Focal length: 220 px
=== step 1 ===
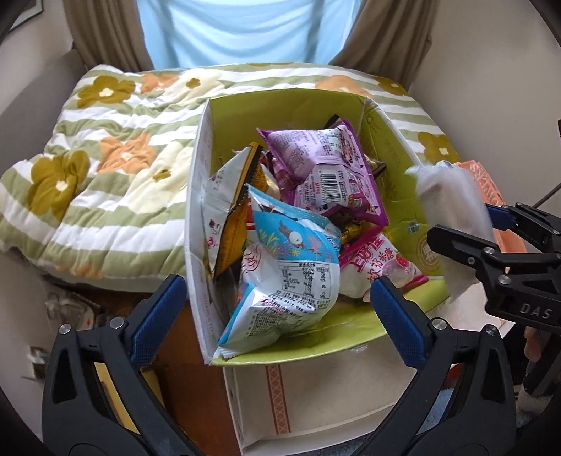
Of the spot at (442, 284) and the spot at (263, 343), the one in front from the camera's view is the spot at (263, 343).
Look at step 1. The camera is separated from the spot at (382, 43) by 91.3 cm.
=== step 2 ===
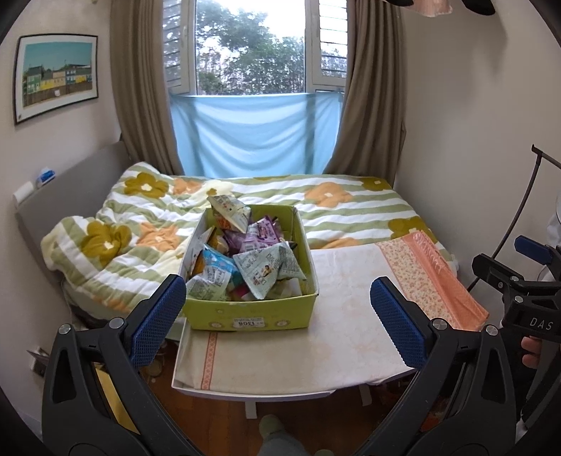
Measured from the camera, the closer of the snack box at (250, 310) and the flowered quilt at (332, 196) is the snack box.
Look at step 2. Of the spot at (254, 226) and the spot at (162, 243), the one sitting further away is the spot at (162, 243).
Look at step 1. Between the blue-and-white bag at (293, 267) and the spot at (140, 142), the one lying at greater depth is the spot at (140, 142).
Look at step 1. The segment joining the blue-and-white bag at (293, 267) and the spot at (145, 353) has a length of 10.5 cm.
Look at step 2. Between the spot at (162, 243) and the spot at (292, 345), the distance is 82.4 cm.
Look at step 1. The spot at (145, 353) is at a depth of 6.3 cm.
